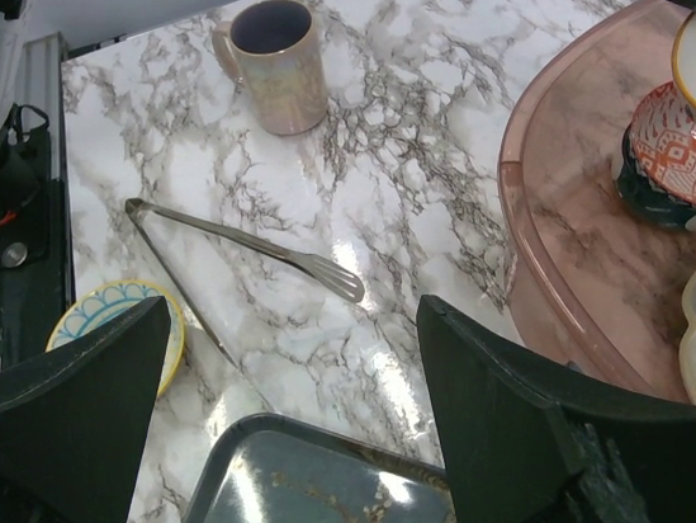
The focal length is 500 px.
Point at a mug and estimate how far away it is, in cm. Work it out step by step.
Position in the image: (287, 81)
Endpoints: (247, 8), (315, 125)
Span in pixels = √((315 - 247)² + (125 - 8)²) = 135 px
True span ≈ 13.8 cm
Depth = focal length × true span / span in pixels = 500 × 13.8 / 135 = 51.1 cm
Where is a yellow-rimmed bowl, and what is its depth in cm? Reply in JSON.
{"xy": [109, 300], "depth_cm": 44.3}
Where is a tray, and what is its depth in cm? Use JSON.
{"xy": [280, 481], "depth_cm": 38.3}
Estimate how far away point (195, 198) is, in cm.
53.9
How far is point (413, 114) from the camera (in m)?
0.550
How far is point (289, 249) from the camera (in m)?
0.489
